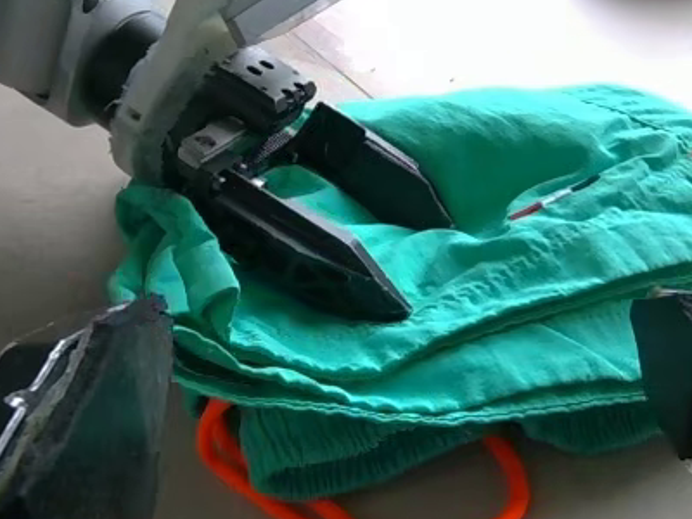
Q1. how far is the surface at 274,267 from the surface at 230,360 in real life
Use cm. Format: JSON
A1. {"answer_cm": 4.2}

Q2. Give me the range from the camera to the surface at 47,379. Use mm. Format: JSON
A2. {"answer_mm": 70}

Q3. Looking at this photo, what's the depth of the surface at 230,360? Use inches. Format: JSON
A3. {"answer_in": 7.3}

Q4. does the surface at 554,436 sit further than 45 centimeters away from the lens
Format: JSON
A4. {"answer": false}

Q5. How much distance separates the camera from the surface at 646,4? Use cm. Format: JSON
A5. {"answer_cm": 44.8}

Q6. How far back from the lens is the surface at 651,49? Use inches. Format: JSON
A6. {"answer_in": 15.7}

